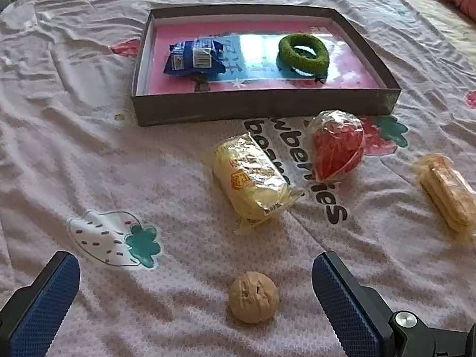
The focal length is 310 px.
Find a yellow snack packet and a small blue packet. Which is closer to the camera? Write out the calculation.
Yellow snack packet: pixel (258, 192), depth ≈ 22.5 cm
Small blue packet: pixel (199, 55), depth ≈ 34.9 cm
Comparison: 22.5 < 34.9
Closer to the camera: yellow snack packet
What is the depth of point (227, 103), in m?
0.309
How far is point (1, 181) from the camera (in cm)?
26.5
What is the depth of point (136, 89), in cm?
32.7
